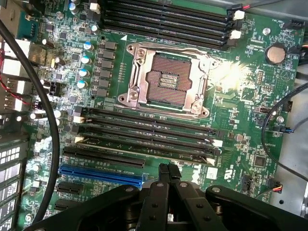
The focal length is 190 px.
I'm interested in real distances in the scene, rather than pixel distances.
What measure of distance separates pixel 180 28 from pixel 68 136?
0.173 metres

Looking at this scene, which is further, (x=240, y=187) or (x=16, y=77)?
(x=240, y=187)

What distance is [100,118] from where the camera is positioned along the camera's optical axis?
0.209 m

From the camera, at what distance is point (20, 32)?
19.3cm

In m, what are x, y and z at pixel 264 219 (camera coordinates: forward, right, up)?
(0.078, 0.046, -0.043)

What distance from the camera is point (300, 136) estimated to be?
219mm

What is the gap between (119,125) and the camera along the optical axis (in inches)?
8.18

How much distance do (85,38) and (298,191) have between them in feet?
0.994

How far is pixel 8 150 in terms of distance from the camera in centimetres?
18.0

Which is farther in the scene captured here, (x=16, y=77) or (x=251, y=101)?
(x=251, y=101)

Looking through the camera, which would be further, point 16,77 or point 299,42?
point 299,42

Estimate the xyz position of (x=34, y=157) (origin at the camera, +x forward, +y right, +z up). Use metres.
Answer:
(0.212, -0.135, -0.045)

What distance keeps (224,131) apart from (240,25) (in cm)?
11.2

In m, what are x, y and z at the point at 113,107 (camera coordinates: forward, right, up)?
(0.211, -0.045, 0.012)

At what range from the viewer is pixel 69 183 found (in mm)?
212

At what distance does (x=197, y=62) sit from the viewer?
0.205 m

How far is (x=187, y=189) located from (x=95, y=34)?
0.185 m

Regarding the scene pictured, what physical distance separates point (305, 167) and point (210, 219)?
8.53 inches

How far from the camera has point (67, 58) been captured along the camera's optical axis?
0.681 ft

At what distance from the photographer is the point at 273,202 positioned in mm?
225

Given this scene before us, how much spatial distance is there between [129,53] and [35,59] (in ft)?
0.315
